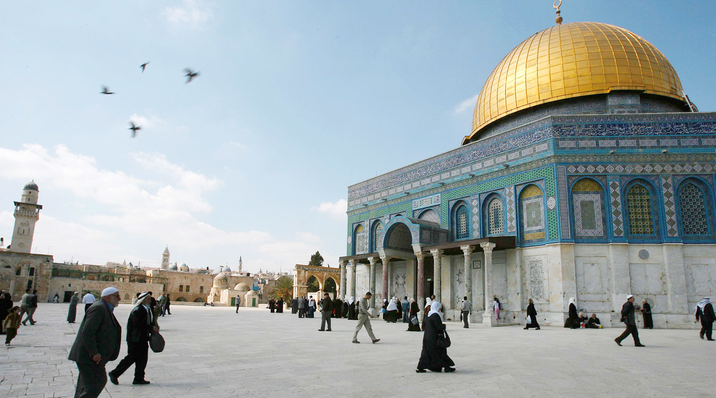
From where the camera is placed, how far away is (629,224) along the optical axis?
59.9 ft

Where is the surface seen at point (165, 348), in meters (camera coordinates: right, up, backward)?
(-4.01, -3.11, -9.30)

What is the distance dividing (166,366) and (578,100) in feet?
72.0

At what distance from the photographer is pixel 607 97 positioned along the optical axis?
21.5m

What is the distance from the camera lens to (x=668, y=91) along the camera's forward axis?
2213 cm

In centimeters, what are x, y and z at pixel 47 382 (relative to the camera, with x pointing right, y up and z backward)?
(-391, -231, -563)

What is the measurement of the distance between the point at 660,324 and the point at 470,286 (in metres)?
7.25

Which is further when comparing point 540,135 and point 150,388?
point 540,135

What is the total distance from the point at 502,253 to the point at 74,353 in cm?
1879

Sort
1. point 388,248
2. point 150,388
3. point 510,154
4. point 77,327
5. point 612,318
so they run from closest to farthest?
point 150,388 → point 77,327 → point 612,318 → point 510,154 → point 388,248

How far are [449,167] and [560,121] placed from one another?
6240 mm

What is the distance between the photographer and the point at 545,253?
1858cm

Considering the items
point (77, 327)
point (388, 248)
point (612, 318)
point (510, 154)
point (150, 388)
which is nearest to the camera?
point (150, 388)

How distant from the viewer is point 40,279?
143ft

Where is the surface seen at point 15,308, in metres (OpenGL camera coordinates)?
(-7.32, -2.34, -9.55)

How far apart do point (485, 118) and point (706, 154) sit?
415 inches

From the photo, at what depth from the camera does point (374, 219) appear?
94.1ft

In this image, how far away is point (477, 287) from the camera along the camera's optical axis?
2120 centimetres

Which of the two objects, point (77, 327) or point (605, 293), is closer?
point (77, 327)

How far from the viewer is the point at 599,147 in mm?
18894

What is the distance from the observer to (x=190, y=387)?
547 centimetres

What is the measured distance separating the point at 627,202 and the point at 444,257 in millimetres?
8662

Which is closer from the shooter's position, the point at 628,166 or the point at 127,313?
the point at 628,166
